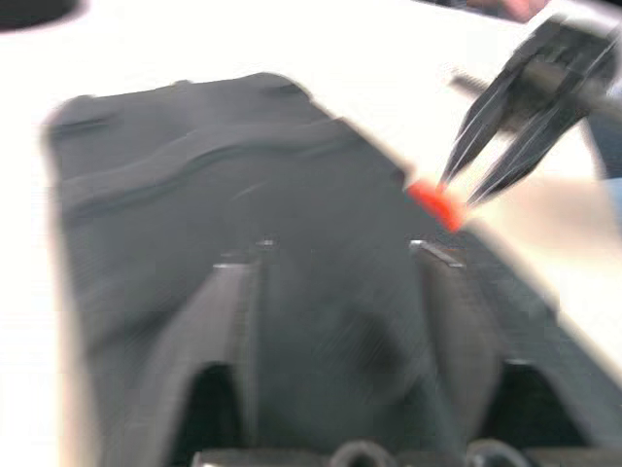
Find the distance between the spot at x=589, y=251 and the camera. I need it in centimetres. 23 centimetres
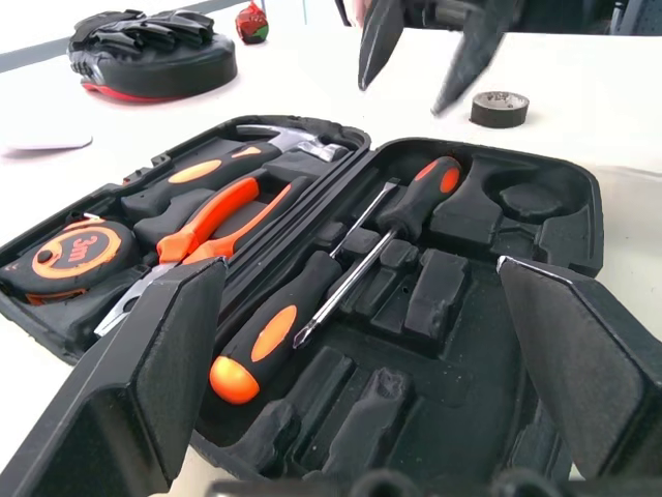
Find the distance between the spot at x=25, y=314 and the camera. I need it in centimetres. 19 centimetres
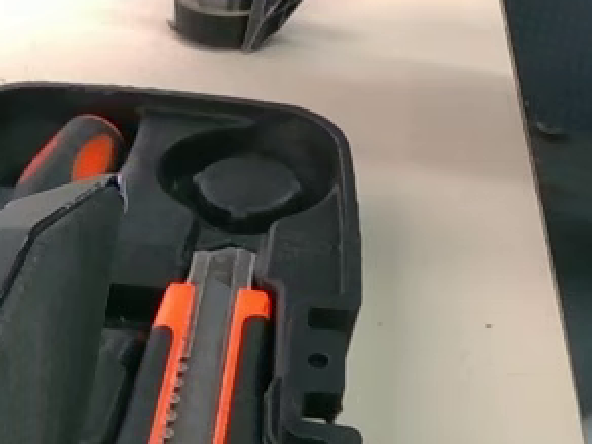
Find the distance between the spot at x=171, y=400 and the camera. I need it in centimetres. 19 centimetres
